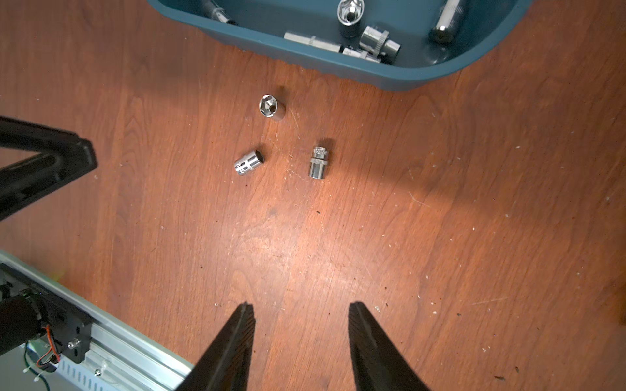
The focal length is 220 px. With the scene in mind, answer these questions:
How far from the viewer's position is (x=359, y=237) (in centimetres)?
19.7

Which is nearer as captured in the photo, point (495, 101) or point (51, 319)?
point (495, 101)

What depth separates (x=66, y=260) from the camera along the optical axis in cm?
30.5

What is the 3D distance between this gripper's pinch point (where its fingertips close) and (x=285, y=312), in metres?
0.146

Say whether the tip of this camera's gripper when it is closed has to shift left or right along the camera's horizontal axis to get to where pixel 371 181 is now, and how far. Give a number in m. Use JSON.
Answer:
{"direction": "right", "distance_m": 0.057}

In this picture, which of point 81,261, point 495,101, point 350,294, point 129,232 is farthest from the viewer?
point 81,261

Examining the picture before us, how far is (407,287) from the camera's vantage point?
7.53 inches

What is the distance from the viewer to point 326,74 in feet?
0.616

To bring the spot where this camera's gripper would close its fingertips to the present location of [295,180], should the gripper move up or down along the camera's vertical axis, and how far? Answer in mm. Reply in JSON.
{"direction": "up", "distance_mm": 62}

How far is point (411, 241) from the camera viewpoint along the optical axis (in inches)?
7.33

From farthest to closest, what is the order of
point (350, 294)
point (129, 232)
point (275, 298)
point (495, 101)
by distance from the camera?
point (129, 232) > point (275, 298) > point (350, 294) > point (495, 101)

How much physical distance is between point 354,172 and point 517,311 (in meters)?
0.163

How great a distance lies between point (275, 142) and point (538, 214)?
214 mm

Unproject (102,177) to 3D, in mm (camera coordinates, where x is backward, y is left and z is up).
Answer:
(-270, 249, 19)

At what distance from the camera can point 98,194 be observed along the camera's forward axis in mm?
275

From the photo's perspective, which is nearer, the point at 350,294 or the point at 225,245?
the point at 350,294

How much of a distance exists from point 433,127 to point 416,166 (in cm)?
3.1

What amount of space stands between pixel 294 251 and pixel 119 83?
0.863 feet

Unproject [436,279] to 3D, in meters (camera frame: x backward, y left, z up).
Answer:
(-0.185, -0.111, -0.068)

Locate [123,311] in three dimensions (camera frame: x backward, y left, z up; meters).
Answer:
(-0.287, 0.238, -0.145)

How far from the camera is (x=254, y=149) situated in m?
0.211

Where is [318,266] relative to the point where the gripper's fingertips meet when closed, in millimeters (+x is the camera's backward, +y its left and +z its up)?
(-115, -13, -14)

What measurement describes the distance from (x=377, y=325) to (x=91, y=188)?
35.9 centimetres

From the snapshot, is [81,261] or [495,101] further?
[81,261]

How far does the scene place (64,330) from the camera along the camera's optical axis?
11.92 inches

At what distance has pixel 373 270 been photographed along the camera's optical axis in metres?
0.197

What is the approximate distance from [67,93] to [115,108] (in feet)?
0.263
